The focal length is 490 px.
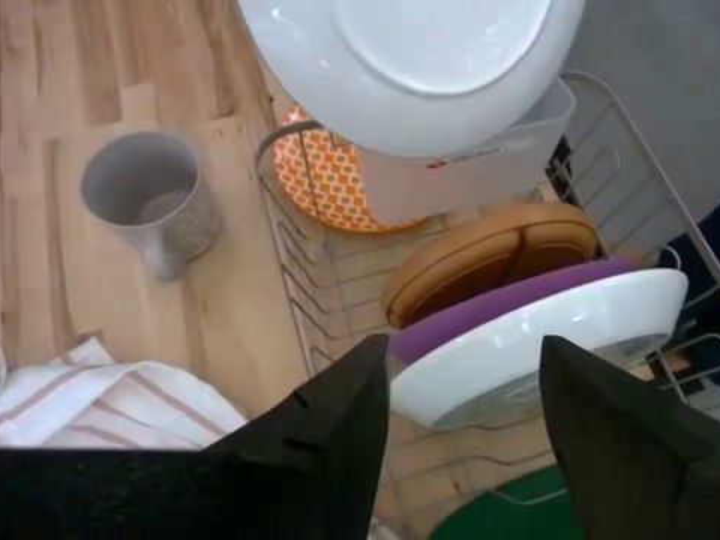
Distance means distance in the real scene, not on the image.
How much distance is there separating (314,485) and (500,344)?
22.9 cm

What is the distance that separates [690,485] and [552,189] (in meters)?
0.532

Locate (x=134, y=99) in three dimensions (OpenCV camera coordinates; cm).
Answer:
(-27.1, -20.6, 61.2)

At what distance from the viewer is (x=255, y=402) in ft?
1.504

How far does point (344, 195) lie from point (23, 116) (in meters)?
0.403

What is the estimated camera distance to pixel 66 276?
515 millimetres

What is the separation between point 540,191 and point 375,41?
1.106 feet

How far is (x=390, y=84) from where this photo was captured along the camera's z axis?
0.889 ft

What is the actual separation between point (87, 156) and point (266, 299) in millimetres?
276

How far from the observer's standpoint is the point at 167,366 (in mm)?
411

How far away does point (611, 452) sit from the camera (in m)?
0.067

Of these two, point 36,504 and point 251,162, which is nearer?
point 36,504

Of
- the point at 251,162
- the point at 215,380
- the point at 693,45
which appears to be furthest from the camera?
the point at 693,45

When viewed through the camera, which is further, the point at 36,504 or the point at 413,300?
the point at 413,300

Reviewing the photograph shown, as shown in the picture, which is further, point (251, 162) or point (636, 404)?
point (251, 162)

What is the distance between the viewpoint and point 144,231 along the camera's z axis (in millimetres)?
431

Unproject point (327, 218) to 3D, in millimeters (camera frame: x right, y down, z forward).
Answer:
(-32, -54, 516)

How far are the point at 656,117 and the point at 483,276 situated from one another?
1.480m

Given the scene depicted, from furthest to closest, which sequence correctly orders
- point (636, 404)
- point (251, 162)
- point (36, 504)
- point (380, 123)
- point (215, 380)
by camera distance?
point (251, 162) > point (215, 380) > point (380, 123) > point (636, 404) > point (36, 504)

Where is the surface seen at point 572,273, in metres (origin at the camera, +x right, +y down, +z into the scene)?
(0.129, 0.002, 0.284)

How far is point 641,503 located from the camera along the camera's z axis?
0.059 metres

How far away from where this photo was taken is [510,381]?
28.6 centimetres

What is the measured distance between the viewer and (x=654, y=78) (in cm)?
151.3
